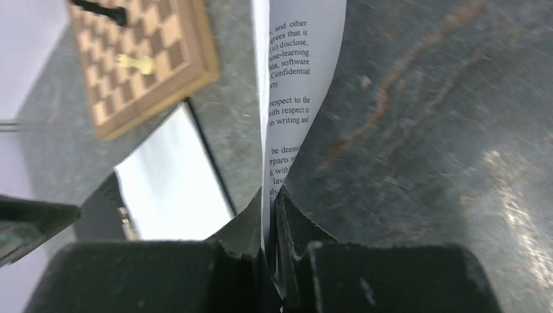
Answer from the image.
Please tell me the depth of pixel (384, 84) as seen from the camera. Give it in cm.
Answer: The depth is 22.6cm.
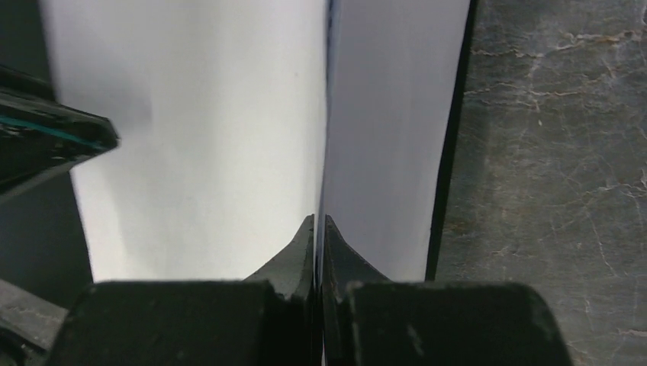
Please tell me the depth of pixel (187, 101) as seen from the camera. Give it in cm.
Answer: The depth is 20.0cm.
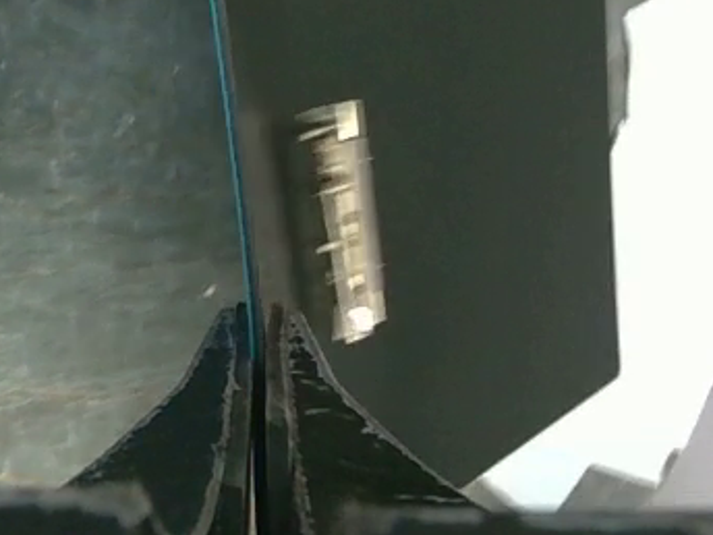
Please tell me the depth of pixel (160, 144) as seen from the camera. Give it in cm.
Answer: The depth is 36.9cm.
